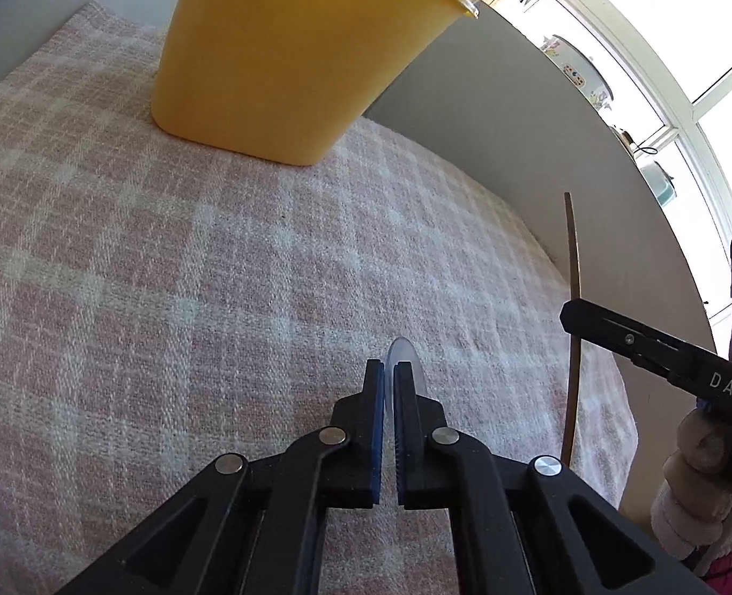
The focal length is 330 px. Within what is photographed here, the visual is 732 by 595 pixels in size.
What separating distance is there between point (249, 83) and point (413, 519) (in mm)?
217

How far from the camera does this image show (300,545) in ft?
0.15

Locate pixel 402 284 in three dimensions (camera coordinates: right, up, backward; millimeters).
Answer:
(21, 8, -197)

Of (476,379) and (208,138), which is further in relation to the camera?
(476,379)

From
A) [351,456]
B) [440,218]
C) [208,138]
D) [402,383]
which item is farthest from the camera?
[440,218]

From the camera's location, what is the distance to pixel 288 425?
119 millimetres

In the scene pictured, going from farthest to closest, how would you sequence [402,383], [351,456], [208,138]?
[208,138], [402,383], [351,456]

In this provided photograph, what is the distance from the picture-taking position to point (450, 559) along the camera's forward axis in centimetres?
12.1

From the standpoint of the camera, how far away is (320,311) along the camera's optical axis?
154mm

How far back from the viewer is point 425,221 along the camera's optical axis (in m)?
0.25

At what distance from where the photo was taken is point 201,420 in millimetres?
100

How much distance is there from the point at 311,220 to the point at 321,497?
5.74 inches

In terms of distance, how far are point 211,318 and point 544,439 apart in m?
0.23

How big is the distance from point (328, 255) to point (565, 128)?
15.21 inches

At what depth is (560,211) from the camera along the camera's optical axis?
407mm

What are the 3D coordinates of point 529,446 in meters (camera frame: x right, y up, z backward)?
(0.111, -0.104, -0.192)

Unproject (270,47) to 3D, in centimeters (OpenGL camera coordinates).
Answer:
(-4.5, 11.1, -11.2)

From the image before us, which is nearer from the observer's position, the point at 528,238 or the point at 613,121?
the point at 528,238

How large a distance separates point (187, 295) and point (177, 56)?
0.12 m

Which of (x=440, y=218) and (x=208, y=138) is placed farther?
(x=440, y=218)

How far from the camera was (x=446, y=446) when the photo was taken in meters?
0.07

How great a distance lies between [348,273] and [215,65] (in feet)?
0.42

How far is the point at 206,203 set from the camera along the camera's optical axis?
14.2 centimetres
